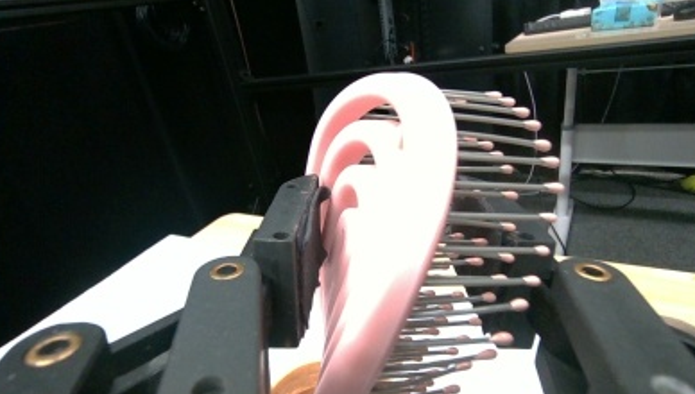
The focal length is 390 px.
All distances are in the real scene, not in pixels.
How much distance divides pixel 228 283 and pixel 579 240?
1603mm

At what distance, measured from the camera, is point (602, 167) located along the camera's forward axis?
1720 mm

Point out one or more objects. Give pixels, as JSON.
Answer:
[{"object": "brush", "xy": [384, 253]}]

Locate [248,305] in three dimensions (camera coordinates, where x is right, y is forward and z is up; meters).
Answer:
(-0.016, 0.064, -0.018)

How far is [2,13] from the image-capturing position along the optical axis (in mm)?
842

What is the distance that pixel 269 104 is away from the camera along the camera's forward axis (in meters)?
1.373

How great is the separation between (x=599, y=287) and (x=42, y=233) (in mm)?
1205

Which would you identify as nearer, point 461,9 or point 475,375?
point 475,375

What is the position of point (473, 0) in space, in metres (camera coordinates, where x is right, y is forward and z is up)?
(0.434, 1.324, 0.673)

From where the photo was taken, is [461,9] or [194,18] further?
[461,9]

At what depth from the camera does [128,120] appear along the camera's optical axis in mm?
1132

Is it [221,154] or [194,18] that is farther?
[221,154]

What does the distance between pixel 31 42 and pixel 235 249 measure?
85.2 centimetres

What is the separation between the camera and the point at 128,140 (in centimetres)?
114.1

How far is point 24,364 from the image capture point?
55 mm

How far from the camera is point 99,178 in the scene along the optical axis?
107.5 cm

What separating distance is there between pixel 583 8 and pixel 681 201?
2.919 ft

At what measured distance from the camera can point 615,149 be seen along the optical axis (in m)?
1.358
